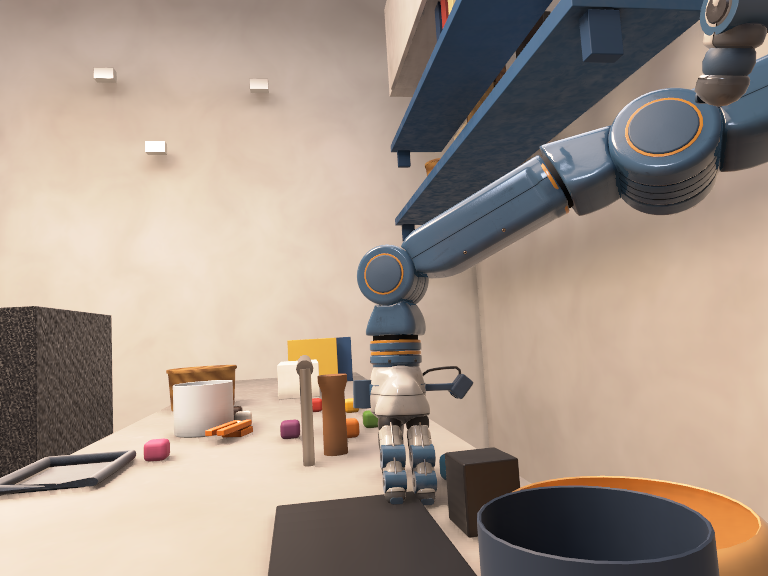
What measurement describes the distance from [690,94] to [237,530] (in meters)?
0.581

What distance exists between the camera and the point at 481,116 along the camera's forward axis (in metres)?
1.367

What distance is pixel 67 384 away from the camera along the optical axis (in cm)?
134.3

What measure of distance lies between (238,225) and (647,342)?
2.173 meters

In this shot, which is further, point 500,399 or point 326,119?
point 326,119

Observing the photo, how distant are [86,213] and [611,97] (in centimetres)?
260.2

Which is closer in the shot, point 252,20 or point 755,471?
point 755,471

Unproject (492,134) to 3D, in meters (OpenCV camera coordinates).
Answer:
(0.298, -0.422, 1.484)

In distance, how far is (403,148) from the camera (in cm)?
264.2

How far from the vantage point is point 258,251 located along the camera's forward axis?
300.4cm

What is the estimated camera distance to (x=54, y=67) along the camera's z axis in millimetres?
2936

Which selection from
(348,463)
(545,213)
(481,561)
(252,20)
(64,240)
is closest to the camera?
(481,561)

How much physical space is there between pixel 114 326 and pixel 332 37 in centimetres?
204.6

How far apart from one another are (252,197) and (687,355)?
231.5 centimetres

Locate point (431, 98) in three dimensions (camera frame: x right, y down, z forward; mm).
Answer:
(184, -735, 2094)

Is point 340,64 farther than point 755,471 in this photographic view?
Yes

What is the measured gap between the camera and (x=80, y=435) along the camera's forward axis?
4.613 ft

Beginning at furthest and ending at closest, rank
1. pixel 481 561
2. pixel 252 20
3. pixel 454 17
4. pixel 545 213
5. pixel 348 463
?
pixel 252 20
pixel 454 17
pixel 348 463
pixel 545 213
pixel 481 561

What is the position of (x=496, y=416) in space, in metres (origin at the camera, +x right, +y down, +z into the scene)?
(0.614, 0.702, 2.950)

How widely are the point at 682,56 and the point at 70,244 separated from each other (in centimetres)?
286.6

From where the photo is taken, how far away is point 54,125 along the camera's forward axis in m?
2.908

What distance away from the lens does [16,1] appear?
2.940 meters

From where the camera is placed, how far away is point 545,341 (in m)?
2.309
